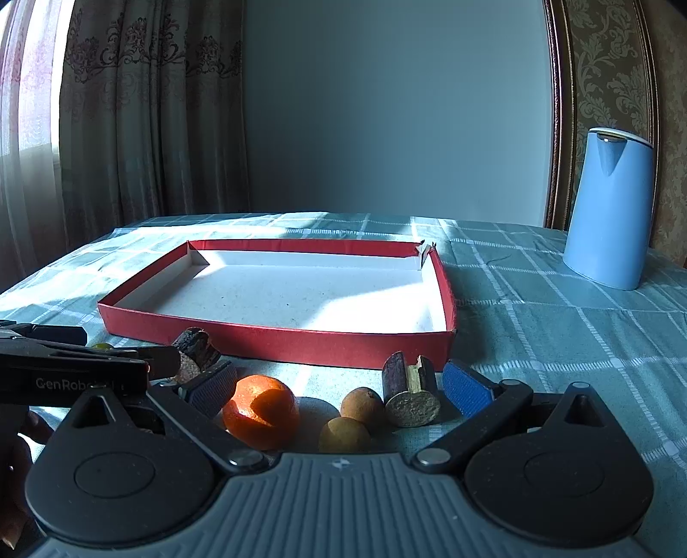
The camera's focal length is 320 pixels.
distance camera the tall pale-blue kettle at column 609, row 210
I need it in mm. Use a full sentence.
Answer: The camera sees the tall pale-blue kettle at column 609, row 210 at a depth of 332 mm.
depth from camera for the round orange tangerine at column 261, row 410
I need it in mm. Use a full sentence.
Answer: In camera coordinates, the round orange tangerine at column 261, row 410 has a depth of 157 mm.
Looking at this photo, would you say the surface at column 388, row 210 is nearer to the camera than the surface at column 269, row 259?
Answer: nope
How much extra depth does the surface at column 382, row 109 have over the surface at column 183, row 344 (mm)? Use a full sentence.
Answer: Along the depth axis, the surface at column 382, row 109 lies beyond the surface at column 183, row 344 by 833 mm.
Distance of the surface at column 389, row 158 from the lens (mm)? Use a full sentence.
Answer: The estimated depth of the surface at column 389, row 158 from the camera is 1105 mm.
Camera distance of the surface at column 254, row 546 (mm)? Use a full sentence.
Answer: The camera depth at the surface at column 254, row 546 is 34 mm.
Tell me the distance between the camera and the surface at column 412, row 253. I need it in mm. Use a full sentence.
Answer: The distance from the camera to the surface at column 412, row 253 is 383 mm.
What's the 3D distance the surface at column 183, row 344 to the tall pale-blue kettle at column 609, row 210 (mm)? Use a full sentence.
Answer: The distance from the surface at column 183, row 344 to the tall pale-blue kettle at column 609, row 210 is 535 mm.
